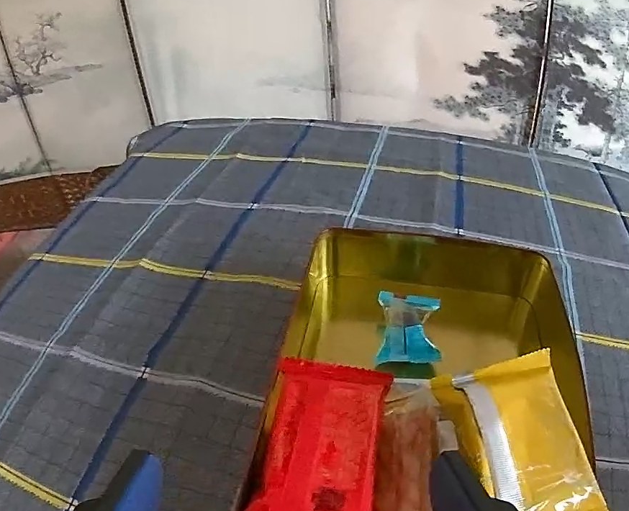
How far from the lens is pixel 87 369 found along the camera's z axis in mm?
294

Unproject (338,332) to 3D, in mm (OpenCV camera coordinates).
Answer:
(17, 55, 312)

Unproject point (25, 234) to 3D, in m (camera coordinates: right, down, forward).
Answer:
(-1.222, -0.142, 1.612)

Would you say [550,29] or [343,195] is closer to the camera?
[343,195]

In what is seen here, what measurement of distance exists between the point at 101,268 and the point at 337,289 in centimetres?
22.8

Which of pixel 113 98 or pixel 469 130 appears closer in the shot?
pixel 469 130

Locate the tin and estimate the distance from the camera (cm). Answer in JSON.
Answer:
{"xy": [556, 311], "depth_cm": 26.6}

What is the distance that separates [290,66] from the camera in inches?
40.33

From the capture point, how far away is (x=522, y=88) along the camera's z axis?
892 millimetres

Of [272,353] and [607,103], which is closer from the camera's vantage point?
[272,353]

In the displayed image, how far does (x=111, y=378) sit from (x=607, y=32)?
3.635 feet

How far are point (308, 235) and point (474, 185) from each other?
0.678 feet

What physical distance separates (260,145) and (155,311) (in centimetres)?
30.2

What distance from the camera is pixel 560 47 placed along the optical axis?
31.62 inches

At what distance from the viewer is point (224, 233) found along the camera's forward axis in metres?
0.416

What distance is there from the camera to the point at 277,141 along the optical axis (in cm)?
57.6

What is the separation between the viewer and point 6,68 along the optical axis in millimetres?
1069

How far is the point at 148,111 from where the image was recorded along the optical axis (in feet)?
3.701

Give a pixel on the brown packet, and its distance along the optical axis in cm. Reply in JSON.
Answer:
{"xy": [405, 478], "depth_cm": 18.0}
